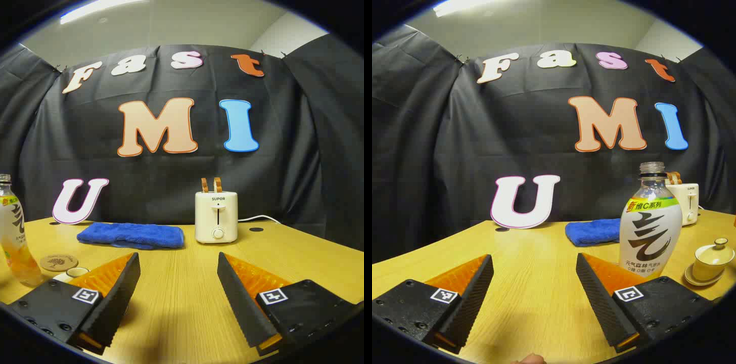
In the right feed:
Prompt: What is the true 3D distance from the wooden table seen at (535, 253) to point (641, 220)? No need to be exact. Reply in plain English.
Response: Roughly 337 millimeters.

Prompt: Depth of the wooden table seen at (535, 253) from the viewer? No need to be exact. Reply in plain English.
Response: Its depth is about 383 millimeters.

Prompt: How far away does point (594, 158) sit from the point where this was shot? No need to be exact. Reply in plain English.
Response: I'd say 722 millimeters.

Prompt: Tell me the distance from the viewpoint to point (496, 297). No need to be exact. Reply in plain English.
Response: Estimated at 183 millimeters.

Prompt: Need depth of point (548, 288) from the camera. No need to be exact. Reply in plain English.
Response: The depth is 221 millimeters.

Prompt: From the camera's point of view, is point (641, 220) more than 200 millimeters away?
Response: no

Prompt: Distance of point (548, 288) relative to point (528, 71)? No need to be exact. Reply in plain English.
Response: Best guess: 1059 millimeters.

